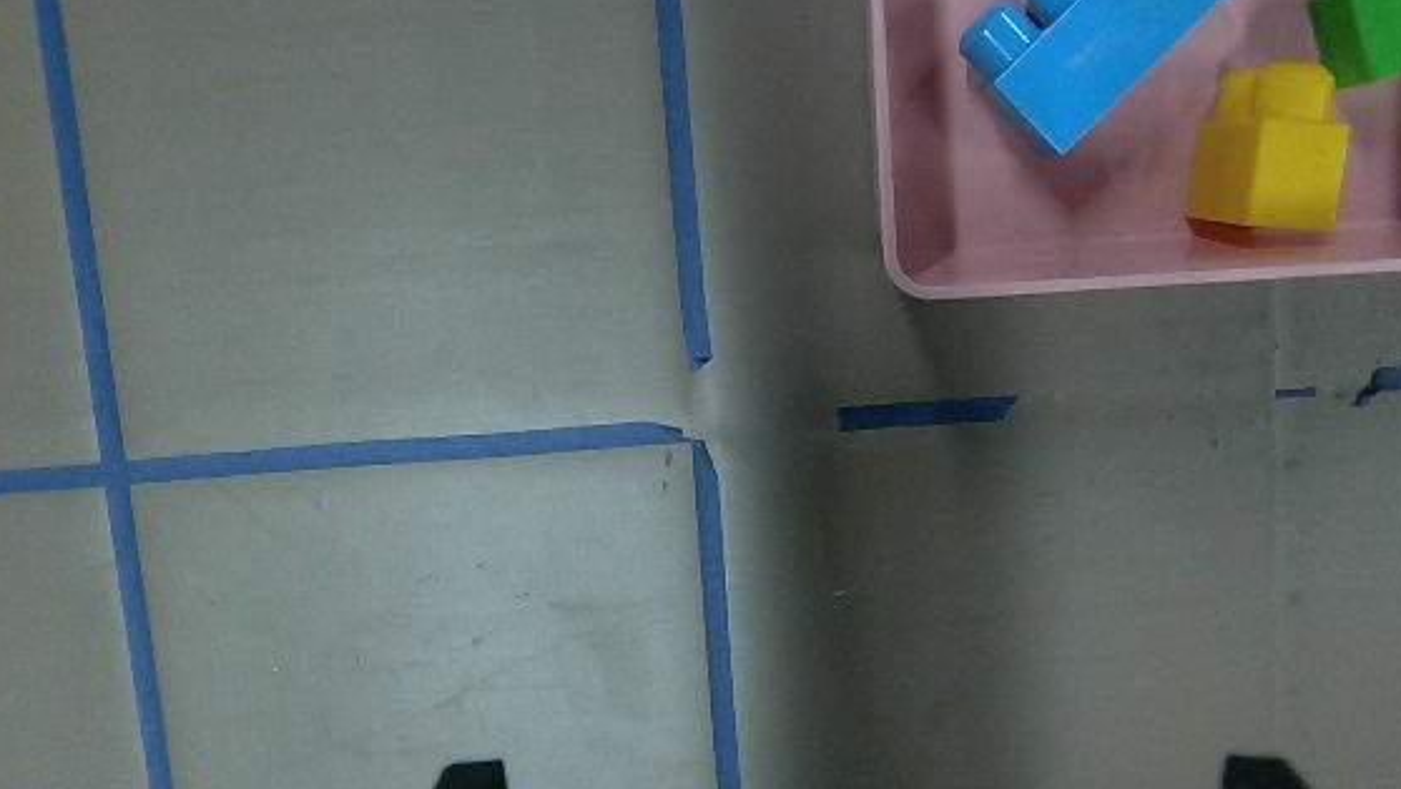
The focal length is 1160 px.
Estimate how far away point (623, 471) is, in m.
0.480
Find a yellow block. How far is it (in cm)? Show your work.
Position in the image: (1271, 146)
Edge pixels: (1259, 228), (1284, 64)
Apparent size = √((1284 - 1259)² + (228 - 64)²) = 166 px
Real size ≈ 6.0 cm
Distance from the camera = focal length · real size / apparent size = 1160 · 6.0 / 166 = 41.9 cm
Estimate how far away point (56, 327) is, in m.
0.466
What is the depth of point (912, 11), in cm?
45.6
